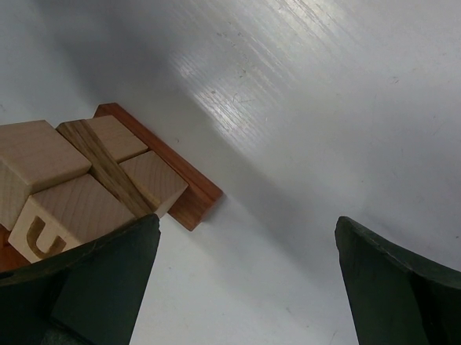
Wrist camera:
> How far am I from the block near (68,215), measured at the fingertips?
7.5cm in a straight line.
